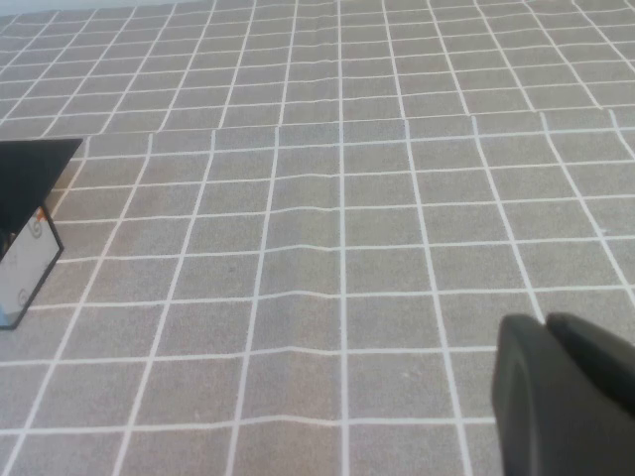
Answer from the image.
In the comparison between the spot at pixel x=47, y=395 and the case at x=24, y=209, the closer to the camera is the spot at pixel x=47, y=395.
The camera is separated from the spot at pixel x=485, y=438 by 25.2 centimeters.
Measured from the camera, the spot at pixel x=416, y=235 is 35.9 centimeters away.
The spot at pixel x=78, y=15 appears at a camera distance of 72.0 centimeters.
The depth of the spot at pixel x=225, y=30 exceeds that of the spot at pixel x=80, y=413 by 37.5 centimeters.
By my estimate, the spot at pixel x=188, y=147 is 46.0 centimeters from the camera.
The distance from the spot at pixel x=47, y=395 to the case at x=24, y=209 is 11.2 centimeters.
